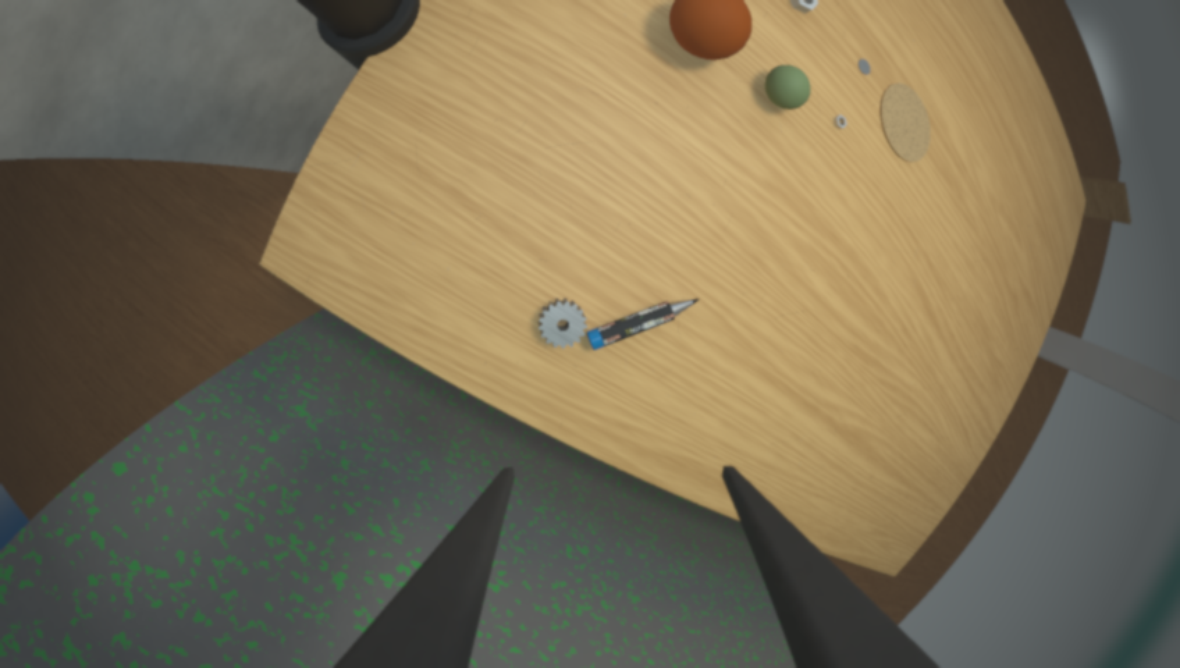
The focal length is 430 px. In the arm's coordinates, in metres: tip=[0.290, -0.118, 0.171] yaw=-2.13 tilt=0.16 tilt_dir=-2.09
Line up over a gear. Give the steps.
Gear: pixel (565, 330)
Where the gripper would land: (560, 316)
Error right in the image ≈ 0.003 m
Error up in the image ≈ -0.007 m
Image right, in the arm's axes = (cos(yaw), sin(yaw)) = (cos(-2.13), sin(-2.13)) = (-0.531, -0.848)
Image up, in the arm's axes = (-sin(yaw), cos(yaw)) = (0.848, -0.531)
Move = error right · image right + error up · image up = 0.003 · (-0.531, -0.848) + (-0.007) · (0.848, -0.531) = (-0.008, 0.001) m
Target = tip + move = (0.290, -0.118) + (-0.008, 0.001) = (0.282, -0.117) m
Length of the move = √((-0.008)² + 0.001²) = 0.008 m
Lined up before moving (within 0.02 m)? 0.008 < 0.02, so yes
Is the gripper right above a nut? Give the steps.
Nut: pixel (842, 121)
Where the gripper would land: (560, 316)
Error right in the image ≈ 0.285 m
Error up in the image ≈ 0.197 m
Image right, in the arm's axes = (cos(yaw), sin(yaw)) = (cos(-2.13), sin(-2.13)) = (-0.531, -0.848)
Image up, in the arm's axes = (-sin(yaw), cos(yaw)) = (0.848, -0.531)
Move = error right · image right + error up · image up = 0.285 · (-0.531, -0.848) + 0.197 · (0.848, -0.531) = (0.016, -0.346) m
Target = tip + move = (0.290, -0.118) + (0.016, -0.346) = (0.306, -0.464) m
Length of the move = √(0.016² + (-0.346)²) = 0.346 m
Lined up (within 0.02 m)? 0.346 ≥ 0.02, so no
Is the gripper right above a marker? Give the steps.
Marker: pixel (638, 323)
Where the gripper would land: (560, 316)
Error right in the image ≈ 0.064 m
Error up in the image ≈ -0.004 m
Image right, in the arm's axes = (cos(yaw), sin(yaw)) = (cos(-2.13), sin(-2.13)) = (-0.531, -0.848)
Image up, in the arm's axes = (-sin(yaw), cos(yaw)) = (0.848, -0.531)
Move = error right · image right + error up · image up = 0.064 · (-0.531, -0.848) + (-0.004) · (0.848, -0.531) = (-0.037, -0.052) m
Target = tip + move = (0.290, -0.118) + (-0.037, -0.052) = (0.253, -0.170) m
Length of the move = √((-0.037)² + (-0.052)²) = 0.064 m
Lined up (within 0.02 m)? 0.064 ≥ 0.02, so no
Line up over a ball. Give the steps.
Ball: pixel (711, 27)
Where the gripper would land: (560, 316)
Error right in the image ≈ 0.108 m
Error up in the image ≈ 0.236 m
Image right, in the arm's axes = (cos(yaw), sin(yaw)) = (cos(-2.13), sin(-2.13)) = (-0.531, -0.848)
Image up, in the arm's axes = (-sin(yaw), cos(yaw)) = (0.848, -0.531)
Move = error right · image right + error up · image up = 0.108 · (-0.531, -0.848) + 0.236 · (0.848, -0.531) = (0.143, -0.217) m
Target = tip + move = (0.290, -0.118) + (0.143, -0.217) = (0.433, -0.335) m
Length of the move = √(0.143² + (-0.217)²) = 0.260 m
Lined up before moving (within 0.02 m)? 0.260 ≥ 0.02, so no
